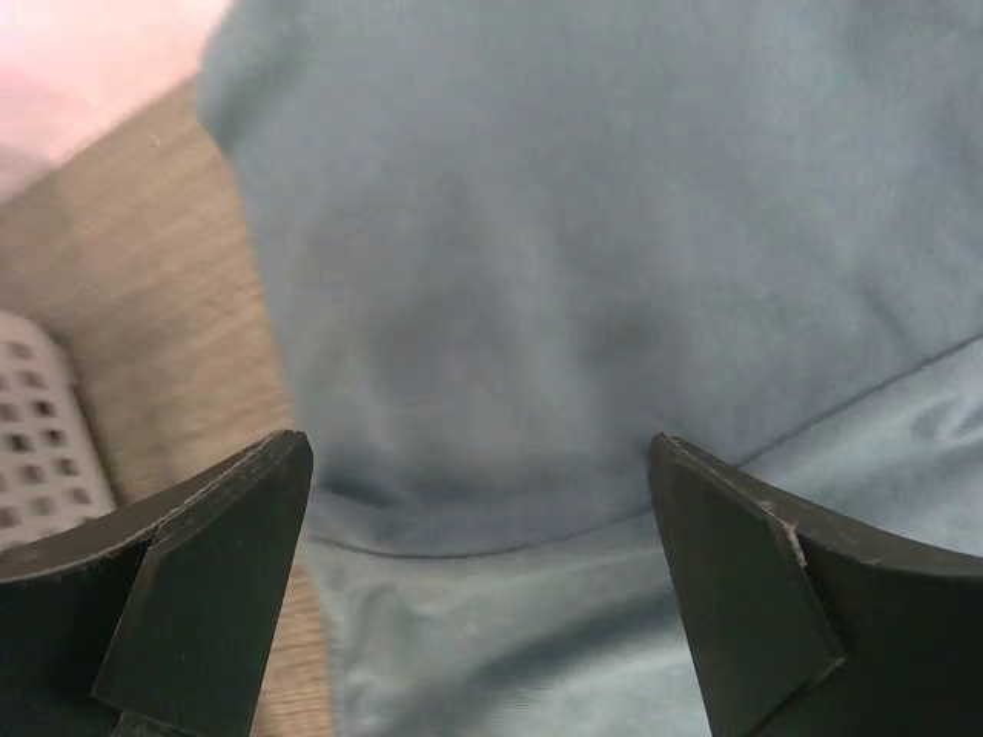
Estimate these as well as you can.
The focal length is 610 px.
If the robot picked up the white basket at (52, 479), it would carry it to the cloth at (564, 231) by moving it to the right in the frame.
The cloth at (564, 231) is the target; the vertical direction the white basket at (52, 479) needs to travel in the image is up.
